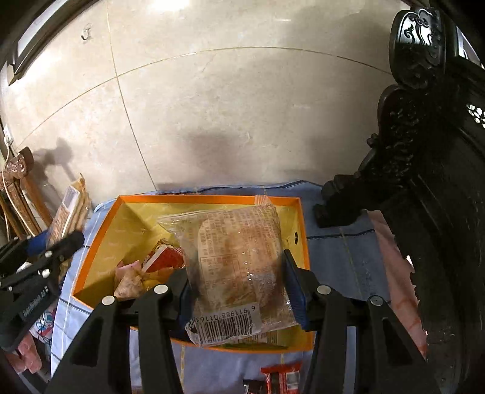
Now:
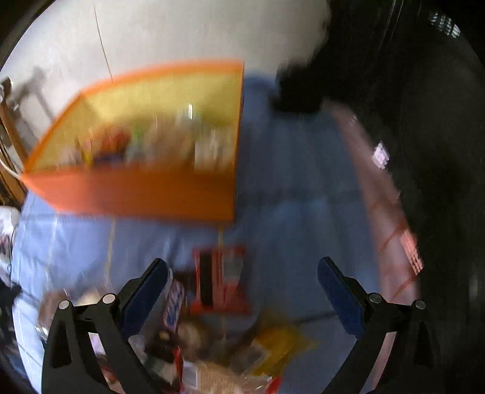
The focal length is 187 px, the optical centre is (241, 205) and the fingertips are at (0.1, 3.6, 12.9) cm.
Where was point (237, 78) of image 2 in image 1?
[297, 212]
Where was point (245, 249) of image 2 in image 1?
[300, 364]
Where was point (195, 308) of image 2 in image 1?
out of view
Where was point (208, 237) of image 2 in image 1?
[272, 359]
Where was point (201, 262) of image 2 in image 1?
[271, 377]
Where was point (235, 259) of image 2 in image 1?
[295, 373]
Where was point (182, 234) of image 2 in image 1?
[251, 357]
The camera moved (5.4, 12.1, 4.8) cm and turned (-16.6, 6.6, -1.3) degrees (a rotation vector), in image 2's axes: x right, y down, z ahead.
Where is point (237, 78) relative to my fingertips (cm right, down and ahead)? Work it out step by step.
Match in image 1: (297, 212)
Lens distortion: too large to triangulate
Estimated depth ≈ 22.8 cm
Right of the camera ≈ -0.6 cm
Down from the camera ≈ -18.7 cm
Offset = (right, down, depth) − fingertips = (-0.6, -18.7, 22.8) − (0.1, 3.6, 12.9) = (-0.7, -22.3, 9.9) cm
If I closed now, would that point be between the fingertips? no
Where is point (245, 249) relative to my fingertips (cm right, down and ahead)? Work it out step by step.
Match in image 1: (300, 364)
Lens distortion: too large to triangulate
Estimated depth ≈ 21.5 cm
Right of the camera ≈ 0.4 cm
Down from the camera ≈ 5.2 cm
Offset = (right, down, depth) − fingertips = (0.4, 5.2, 21.5) − (0.1, 3.6, 12.9) = (0.3, 1.6, 8.6) cm
If I closed now, would that point be between the fingertips? no
